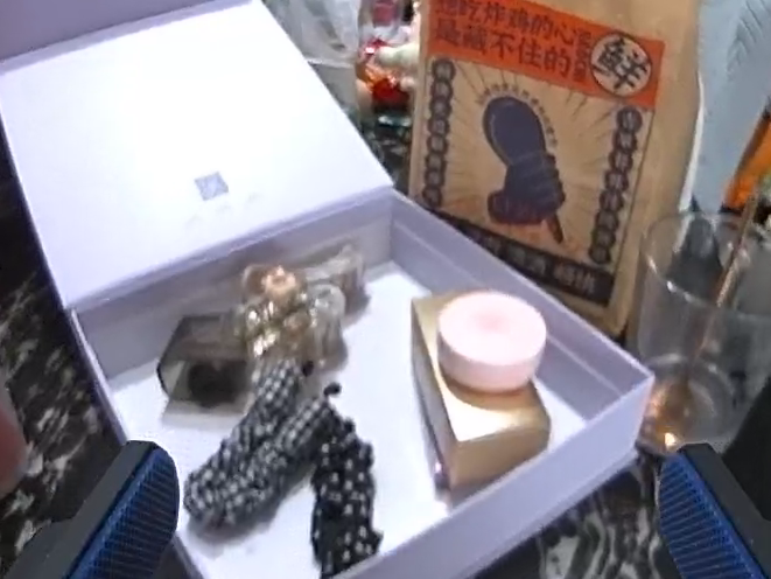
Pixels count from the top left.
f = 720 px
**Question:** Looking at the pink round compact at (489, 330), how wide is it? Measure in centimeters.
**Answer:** Roughly 4.9 cm

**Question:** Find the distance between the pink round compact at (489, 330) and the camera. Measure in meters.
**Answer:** Roughly 0.324 m

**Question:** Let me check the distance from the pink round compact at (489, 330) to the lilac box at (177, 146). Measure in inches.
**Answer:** Roughly 9.5 in

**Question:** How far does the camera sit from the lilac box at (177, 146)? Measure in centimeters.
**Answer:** Roughly 43.9 cm

